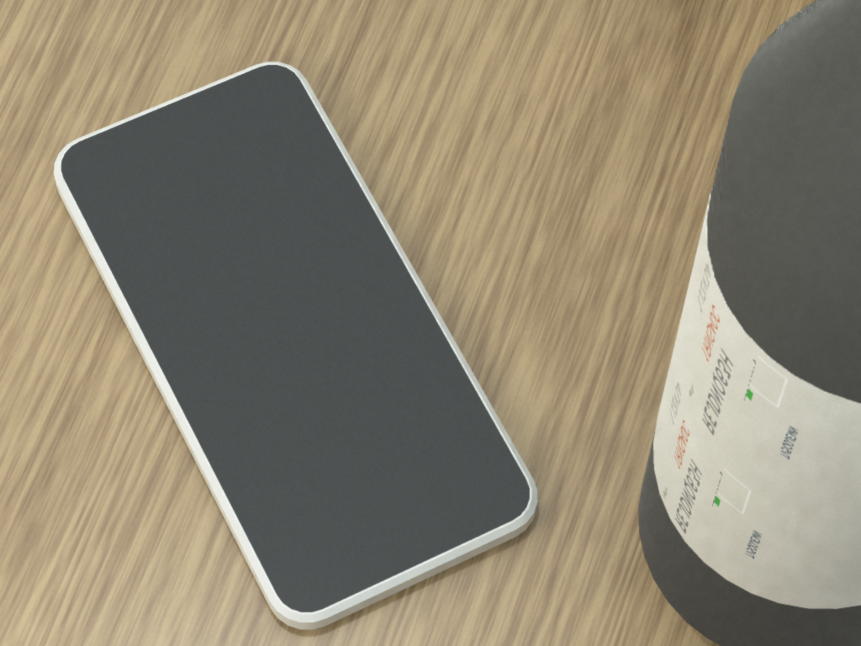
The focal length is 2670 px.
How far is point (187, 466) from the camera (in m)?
0.675
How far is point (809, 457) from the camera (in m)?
0.549
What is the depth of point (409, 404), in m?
0.675
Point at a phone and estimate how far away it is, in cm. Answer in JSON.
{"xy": [294, 345], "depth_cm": 68.2}
